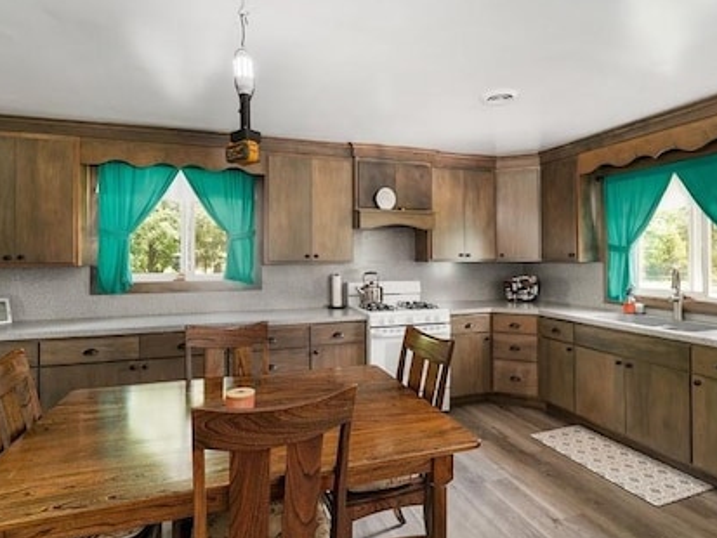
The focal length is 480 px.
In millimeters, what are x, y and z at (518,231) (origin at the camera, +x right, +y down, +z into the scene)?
(1561, -348, 4713)

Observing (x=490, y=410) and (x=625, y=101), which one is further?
(x=490, y=410)

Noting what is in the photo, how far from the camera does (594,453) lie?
128 inches

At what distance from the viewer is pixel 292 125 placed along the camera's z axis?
3.81 meters

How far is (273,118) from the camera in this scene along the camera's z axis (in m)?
3.63

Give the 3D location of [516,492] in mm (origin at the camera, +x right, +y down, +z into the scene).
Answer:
(927, 1311, 2718)

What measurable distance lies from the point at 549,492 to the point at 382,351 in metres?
1.68

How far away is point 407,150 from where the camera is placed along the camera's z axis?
450cm

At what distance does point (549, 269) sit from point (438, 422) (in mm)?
3653

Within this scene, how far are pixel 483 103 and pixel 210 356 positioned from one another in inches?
92.6

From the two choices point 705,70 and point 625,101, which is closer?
point 705,70

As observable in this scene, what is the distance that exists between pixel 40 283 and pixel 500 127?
3.76 m

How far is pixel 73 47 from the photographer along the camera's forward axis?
8.17 feet

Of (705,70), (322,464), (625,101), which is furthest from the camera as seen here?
(625,101)

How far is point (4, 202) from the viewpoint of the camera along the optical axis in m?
3.47

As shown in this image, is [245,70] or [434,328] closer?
[245,70]

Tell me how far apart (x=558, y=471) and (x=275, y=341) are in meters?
2.19

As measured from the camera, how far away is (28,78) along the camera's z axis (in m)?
2.89

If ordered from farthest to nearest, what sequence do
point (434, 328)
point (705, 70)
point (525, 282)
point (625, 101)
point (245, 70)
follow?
point (525, 282), point (434, 328), point (625, 101), point (705, 70), point (245, 70)

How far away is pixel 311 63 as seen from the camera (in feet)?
8.66

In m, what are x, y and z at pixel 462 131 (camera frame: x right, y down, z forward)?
(0.84, -1.09, 3.95)

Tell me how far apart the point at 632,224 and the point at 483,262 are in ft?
4.81

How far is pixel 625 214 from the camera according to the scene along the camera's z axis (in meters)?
4.05
